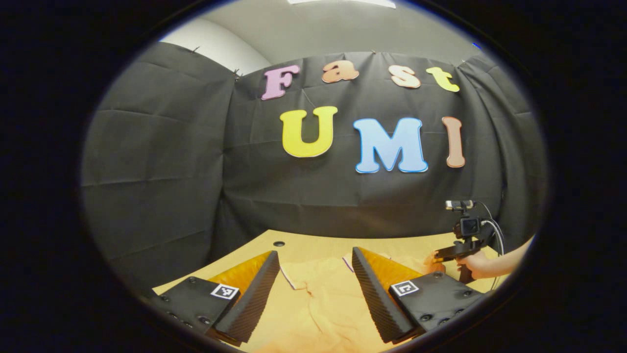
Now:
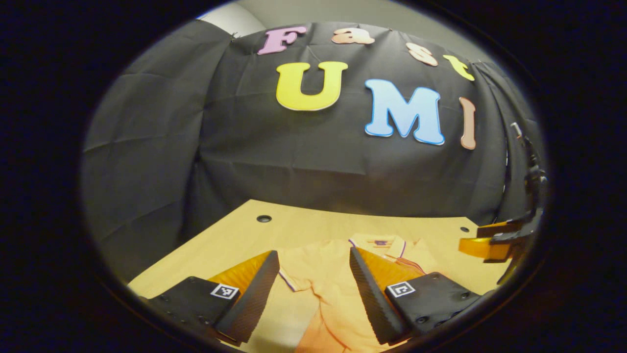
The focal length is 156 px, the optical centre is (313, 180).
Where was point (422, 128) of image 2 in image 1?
[406, 159]
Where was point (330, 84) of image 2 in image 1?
[324, 131]
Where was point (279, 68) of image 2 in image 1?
[282, 117]
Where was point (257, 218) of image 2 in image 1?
[274, 244]
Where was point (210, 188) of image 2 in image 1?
[234, 219]
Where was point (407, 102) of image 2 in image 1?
[391, 136]
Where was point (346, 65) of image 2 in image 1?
[335, 109]
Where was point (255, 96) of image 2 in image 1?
[265, 144]
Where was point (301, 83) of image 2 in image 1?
[301, 131]
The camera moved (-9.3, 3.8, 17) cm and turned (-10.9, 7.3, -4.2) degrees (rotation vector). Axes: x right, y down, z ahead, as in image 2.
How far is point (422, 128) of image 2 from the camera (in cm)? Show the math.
In image 1: (406, 159)
Lens distortion: too large to triangulate
Depth by eye ~ 53.8 cm
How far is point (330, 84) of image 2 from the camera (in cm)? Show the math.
In image 1: (324, 131)
Lens distortion: too large to triangulate
Depth by eye ~ 59.7 cm
